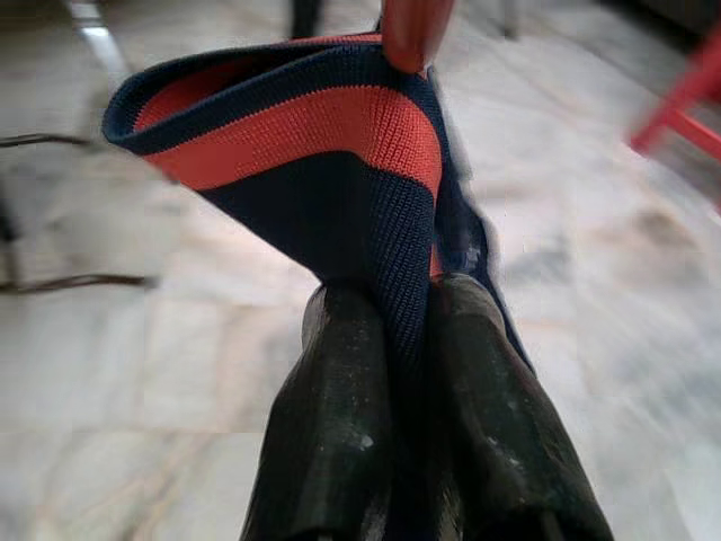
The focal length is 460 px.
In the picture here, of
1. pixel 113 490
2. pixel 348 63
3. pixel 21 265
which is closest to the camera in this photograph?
pixel 348 63

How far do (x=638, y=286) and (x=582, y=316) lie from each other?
0.144 meters

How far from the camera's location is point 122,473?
75.6 centimetres

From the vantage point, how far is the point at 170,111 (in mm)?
88

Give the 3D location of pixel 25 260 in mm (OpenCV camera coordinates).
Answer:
(-690, -18, 909)

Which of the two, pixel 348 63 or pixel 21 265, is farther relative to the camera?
pixel 21 265

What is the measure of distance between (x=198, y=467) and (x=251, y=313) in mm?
278

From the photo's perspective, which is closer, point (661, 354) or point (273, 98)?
point (273, 98)

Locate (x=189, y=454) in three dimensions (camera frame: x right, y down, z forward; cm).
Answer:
(-30.0, 31.5, 76.6)

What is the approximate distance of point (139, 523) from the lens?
0.717 m

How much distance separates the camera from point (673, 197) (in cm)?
102.3

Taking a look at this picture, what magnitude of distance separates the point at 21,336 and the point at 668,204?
4.489 ft

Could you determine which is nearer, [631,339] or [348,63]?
[348,63]

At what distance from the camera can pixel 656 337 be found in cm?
87.0

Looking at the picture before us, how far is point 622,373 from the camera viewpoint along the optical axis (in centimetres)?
83.7

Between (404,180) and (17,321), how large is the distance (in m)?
1.046

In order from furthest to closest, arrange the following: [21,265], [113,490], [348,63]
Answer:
[21,265]
[113,490]
[348,63]

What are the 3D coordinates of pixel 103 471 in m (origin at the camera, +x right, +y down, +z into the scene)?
(-0.445, 0.341, 0.760)

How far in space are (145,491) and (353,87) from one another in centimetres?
85.8

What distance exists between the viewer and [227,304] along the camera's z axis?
875 millimetres

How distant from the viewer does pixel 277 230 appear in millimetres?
99

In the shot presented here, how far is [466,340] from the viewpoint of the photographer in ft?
0.208

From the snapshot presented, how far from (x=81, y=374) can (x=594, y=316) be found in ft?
3.199
